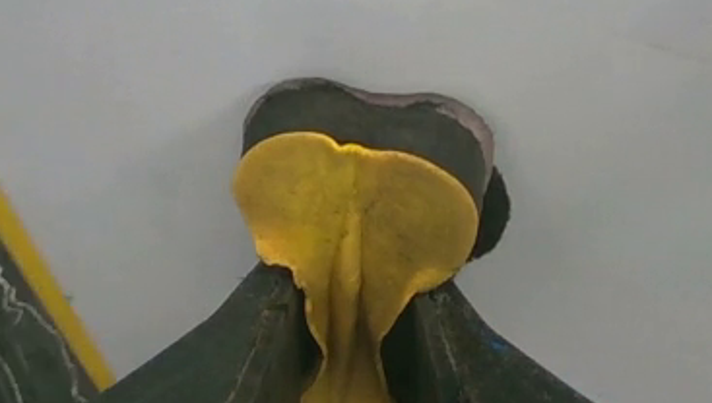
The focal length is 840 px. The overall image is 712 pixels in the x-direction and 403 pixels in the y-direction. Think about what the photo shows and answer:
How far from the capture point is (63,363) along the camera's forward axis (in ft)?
0.825

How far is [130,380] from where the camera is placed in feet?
0.297

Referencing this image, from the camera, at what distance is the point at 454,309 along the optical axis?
0.382 feet

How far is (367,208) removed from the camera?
12.0cm

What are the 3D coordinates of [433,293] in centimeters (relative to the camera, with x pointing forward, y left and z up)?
(12.2, -1.1, -1.3)

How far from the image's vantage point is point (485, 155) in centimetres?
12.7

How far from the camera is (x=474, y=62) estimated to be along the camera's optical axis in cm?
12.3

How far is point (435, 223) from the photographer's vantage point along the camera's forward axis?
120mm

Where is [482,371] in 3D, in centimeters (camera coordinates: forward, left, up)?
(9.4, -1.4, -1.9)

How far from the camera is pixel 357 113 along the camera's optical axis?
127mm

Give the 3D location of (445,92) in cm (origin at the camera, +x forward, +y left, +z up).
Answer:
(12.6, -1.3, 1.7)

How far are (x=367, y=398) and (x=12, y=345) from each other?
0.159 meters

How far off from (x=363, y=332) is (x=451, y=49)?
0.044m

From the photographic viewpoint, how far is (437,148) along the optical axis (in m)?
0.123

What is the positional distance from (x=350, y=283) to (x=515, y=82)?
0.038m
